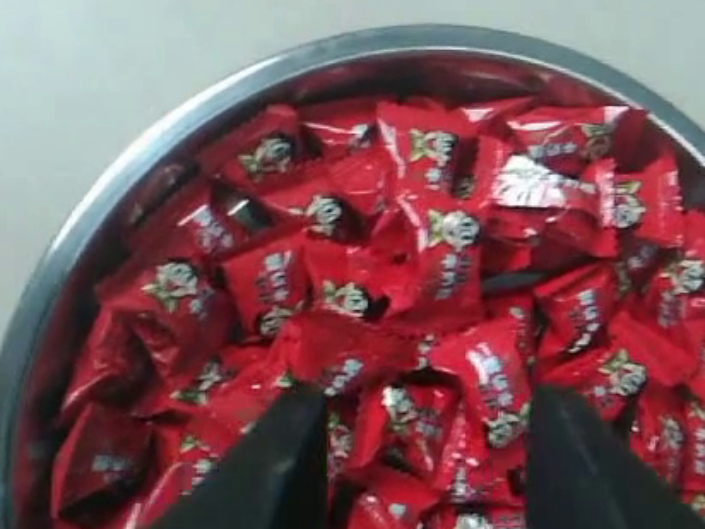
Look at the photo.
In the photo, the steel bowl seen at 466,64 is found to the right of the gripper.
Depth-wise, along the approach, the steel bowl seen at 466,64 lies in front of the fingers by fifteen centimetres.
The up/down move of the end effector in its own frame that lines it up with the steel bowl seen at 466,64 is three centimetres up.
